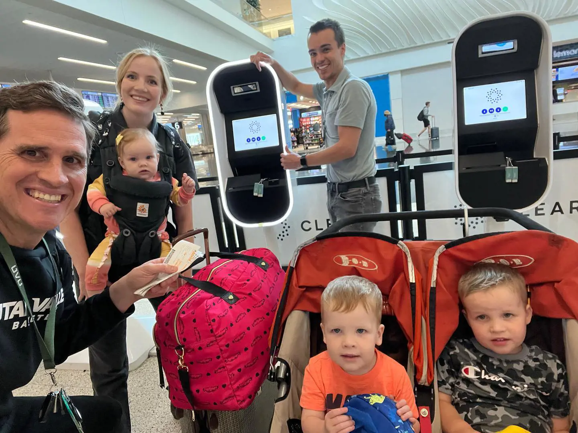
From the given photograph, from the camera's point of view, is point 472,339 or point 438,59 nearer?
point 472,339

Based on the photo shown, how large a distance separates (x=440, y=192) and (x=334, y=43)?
5.21 ft

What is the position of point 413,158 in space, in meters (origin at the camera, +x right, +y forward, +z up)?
(1.39, 4.12, 0.65)

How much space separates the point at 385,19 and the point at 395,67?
1670 mm

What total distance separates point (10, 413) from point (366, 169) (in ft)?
6.38

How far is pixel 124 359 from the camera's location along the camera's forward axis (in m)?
1.69

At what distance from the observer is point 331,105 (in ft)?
7.25

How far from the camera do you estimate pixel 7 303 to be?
1.00 metres

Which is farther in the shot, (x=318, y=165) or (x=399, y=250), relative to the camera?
(x=318, y=165)

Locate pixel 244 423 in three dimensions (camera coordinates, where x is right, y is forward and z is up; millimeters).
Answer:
(-184, 1519, -854)

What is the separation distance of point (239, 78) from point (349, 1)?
1101cm

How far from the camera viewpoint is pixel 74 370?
2.57 m

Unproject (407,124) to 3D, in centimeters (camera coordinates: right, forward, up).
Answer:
(451, 1401, 352)

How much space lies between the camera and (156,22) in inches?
291

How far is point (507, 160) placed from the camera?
2.26 meters

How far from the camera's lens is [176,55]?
986 cm

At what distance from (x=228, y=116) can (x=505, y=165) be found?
1924 millimetres

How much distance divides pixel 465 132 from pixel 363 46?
37.6 feet

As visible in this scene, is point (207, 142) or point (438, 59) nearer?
point (438, 59)

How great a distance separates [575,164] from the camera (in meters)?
2.75

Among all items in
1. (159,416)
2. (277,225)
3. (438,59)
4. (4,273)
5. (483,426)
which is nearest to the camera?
(4,273)

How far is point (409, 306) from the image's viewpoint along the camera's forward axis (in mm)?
1351

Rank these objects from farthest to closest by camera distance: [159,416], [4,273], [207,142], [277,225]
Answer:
1. [207,142]
2. [277,225]
3. [159,416]
4. [4,273]
